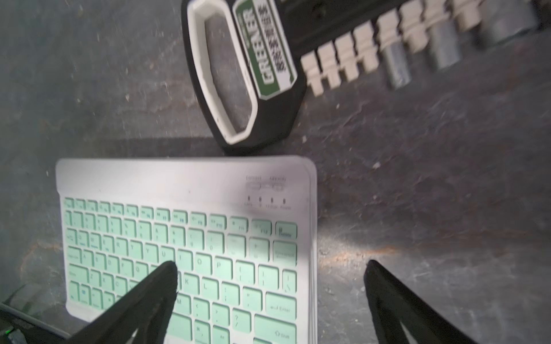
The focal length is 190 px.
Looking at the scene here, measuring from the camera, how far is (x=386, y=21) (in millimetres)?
117

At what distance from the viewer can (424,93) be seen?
0.123 metres

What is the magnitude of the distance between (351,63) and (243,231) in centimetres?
12.8

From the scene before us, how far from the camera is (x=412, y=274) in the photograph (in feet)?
0.430

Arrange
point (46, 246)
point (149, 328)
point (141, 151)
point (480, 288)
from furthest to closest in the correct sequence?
1. point (46, 246)
2. point (141, 151)
3. point (480, 288)
4. point (149, 328)

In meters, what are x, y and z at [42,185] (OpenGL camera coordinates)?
(-0.293, -0.021, -0.247)

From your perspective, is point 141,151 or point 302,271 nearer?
point 302,271

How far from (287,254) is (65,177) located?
222 mm

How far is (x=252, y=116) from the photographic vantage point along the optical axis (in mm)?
143

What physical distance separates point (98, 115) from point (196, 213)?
0.172 m

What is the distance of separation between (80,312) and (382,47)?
0.333 meters

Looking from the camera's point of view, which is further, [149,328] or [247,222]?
[247,222]

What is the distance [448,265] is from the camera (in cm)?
12.5

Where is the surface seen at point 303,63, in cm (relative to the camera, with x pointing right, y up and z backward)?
(2.3, 6.7, -13.3)

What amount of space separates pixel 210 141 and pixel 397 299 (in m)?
0.156

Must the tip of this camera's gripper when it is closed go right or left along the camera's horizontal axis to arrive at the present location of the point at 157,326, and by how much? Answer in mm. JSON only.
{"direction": "left", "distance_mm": 49}

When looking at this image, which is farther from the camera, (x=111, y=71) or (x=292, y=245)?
(x=111, y=71)

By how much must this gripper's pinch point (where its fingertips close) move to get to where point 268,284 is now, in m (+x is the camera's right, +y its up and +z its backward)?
(-0.002, -0.022, -0.032)

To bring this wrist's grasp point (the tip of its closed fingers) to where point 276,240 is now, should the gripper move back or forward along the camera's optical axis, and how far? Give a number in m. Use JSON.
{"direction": "forward", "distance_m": 0.030}

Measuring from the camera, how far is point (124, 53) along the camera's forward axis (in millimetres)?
195

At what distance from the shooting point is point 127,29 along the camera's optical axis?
192 millimetres

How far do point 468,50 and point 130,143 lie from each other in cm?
28.0

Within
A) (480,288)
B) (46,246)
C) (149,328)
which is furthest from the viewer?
(46,246)

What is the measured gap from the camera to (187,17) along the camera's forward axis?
155 millimetres

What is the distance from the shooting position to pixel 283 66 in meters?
0.134

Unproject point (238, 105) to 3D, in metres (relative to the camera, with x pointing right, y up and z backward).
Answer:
(-0.027, 0.048, -0.160)

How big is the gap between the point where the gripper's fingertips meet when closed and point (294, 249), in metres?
0.031
